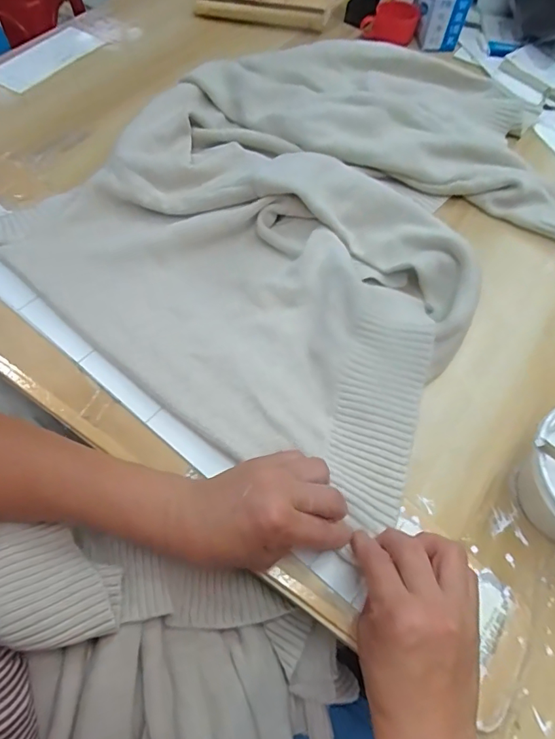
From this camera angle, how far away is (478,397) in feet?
1.469

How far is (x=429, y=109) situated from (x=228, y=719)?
26.43 inches

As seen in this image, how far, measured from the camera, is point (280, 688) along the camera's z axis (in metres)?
0.380

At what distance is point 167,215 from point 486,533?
44.1 centimetres

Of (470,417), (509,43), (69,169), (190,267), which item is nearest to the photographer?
(470,417)

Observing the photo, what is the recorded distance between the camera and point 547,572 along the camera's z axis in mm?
371

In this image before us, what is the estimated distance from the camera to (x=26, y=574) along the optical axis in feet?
1.045

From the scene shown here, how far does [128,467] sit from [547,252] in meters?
0.505

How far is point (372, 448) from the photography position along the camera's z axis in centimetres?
40.1

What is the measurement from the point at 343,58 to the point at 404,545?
663 millimetres

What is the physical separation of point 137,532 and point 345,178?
40.6 cm

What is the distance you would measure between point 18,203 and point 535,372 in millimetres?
580

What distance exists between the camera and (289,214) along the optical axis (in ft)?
1.649

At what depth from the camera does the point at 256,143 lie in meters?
0.564

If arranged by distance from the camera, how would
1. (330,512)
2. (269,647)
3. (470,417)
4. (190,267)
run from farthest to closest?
(190,267), (470,417), (269,647), (330,512)

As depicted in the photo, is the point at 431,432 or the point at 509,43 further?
the point at 509,43

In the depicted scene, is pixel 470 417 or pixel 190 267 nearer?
pixel 470 417

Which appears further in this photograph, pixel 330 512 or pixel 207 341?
pixel 207 341

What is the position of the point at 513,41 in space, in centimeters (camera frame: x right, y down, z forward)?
(35.9, -50.2, 74.5)

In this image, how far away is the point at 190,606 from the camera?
367 millimetres

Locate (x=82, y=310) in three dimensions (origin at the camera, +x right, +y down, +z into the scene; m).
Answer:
(-0.190, -0.056, 0.448)

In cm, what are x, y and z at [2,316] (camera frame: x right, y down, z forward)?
(-26.7, -5.1, 44.4)

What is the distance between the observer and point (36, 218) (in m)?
0.504
